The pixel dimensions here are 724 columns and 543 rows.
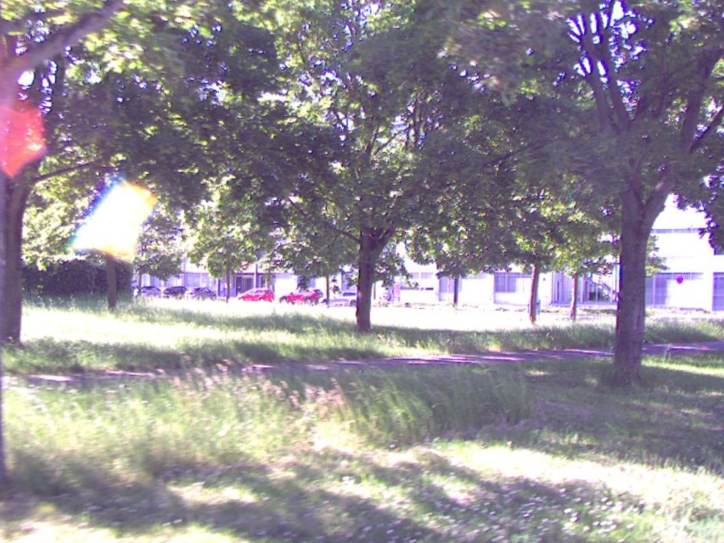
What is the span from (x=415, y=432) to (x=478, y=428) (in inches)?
32.5

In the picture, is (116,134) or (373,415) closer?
(373,415)

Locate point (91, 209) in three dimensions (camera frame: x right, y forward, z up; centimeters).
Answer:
(-846, 2549, 191)

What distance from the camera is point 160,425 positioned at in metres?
6.37

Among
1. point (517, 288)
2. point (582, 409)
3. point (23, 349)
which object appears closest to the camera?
point (582, 409)

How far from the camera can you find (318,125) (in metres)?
14.8

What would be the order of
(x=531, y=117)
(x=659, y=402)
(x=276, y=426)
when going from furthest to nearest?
(x=531, y=117) > (x=659, y=402) > (x=276, y=426)

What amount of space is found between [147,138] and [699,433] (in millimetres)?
7661

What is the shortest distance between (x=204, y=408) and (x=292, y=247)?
44.8ft

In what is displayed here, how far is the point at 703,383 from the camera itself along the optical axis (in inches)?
495

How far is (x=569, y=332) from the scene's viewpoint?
76.6 feet

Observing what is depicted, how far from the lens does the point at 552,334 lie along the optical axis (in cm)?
2272

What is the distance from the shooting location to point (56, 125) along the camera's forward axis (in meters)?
11.3

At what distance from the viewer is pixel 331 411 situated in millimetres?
7736

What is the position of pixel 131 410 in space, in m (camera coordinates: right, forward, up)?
(-1.85, 6.53, -1.07)

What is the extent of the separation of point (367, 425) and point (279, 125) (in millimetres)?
9401

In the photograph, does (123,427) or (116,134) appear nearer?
(123,427)

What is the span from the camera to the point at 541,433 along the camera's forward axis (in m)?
7.98

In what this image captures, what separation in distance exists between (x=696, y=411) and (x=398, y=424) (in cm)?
395

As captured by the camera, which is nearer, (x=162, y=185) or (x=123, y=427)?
(x=123, y=427)

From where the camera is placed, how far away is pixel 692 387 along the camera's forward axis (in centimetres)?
1217

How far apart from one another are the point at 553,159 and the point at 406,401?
3831mm

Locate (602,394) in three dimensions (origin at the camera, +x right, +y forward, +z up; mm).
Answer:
(2934, 11074, -1479)
